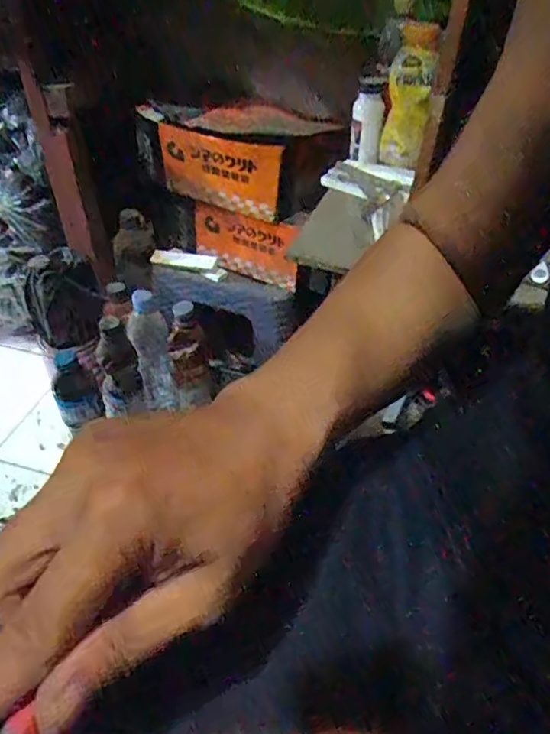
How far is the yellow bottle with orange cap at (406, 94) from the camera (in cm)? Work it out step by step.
Edges: (421, 22), (396, 167)
Actual size ≈ 17.8 cm
Size in the image = sqrt((421 - 396)^2 + (167 - 22)^2) = 147 px
Focal length ≈ 570 px
Distance from the camera = focal length * actual size / size in the image = 570 * 17.8 / 147 = 69.0 cm
